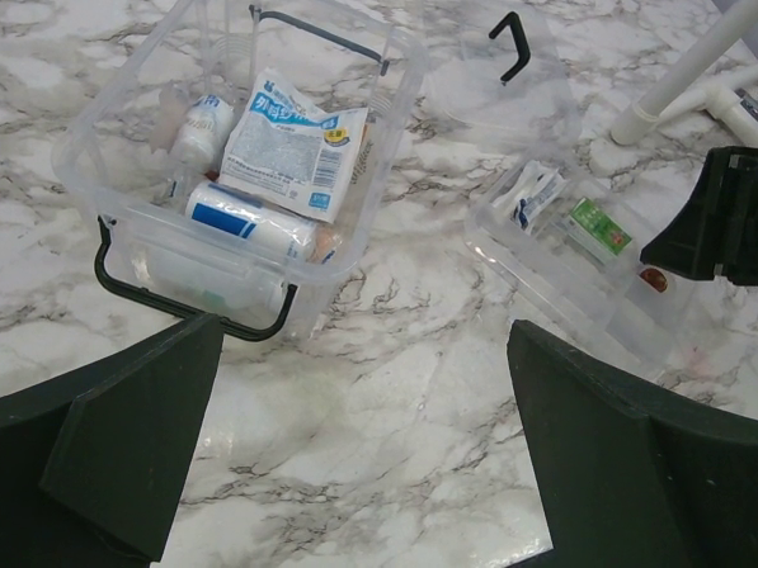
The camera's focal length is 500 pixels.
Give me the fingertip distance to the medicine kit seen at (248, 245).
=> 4.9 in
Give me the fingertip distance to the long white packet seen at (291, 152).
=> 9.8 in
